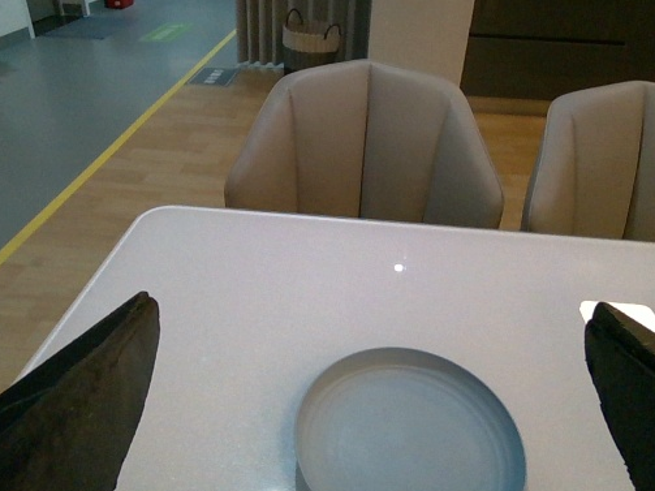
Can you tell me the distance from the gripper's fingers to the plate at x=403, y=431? The gap between the jaw tips and the plate at x=403, y=431 is about 41.5 centimetres.
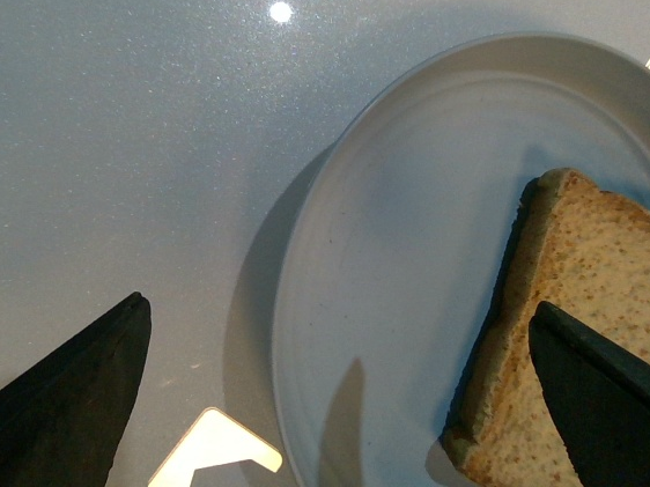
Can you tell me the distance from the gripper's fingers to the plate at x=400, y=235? The gap between the jaw tips and the plate at x=400, y=235 is about 6.9 centimetres.
